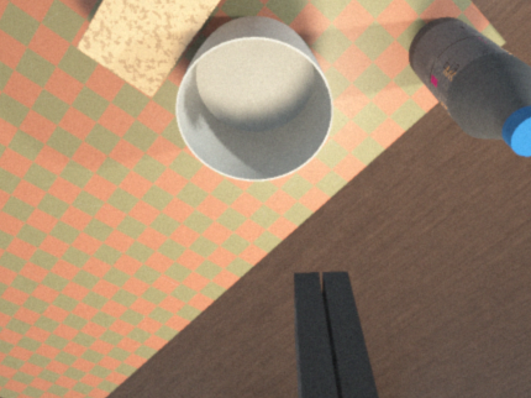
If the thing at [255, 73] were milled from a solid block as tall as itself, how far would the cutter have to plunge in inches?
around 3.2 inches
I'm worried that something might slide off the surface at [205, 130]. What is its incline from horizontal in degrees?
around 86 degrees
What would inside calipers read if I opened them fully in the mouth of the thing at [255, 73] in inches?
around 4.9 inches
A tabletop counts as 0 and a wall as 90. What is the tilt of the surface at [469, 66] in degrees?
around 90 degrees
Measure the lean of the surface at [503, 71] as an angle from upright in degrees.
around 27 degrees
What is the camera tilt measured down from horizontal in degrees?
around 54 degrees
